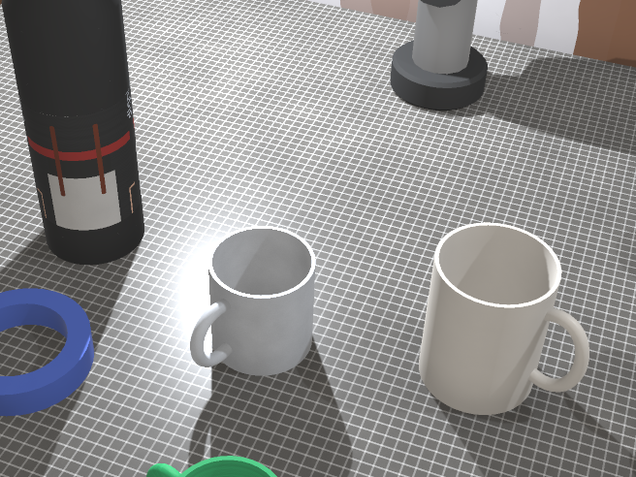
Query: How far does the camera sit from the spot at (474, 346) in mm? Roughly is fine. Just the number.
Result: 698
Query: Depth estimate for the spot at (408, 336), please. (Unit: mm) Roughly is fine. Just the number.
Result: 802
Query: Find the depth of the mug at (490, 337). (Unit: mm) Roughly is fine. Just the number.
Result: 689
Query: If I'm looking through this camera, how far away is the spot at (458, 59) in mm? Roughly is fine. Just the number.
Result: 1039
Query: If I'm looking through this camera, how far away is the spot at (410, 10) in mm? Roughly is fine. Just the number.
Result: 1193
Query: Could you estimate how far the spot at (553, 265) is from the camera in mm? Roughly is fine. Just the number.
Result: 711
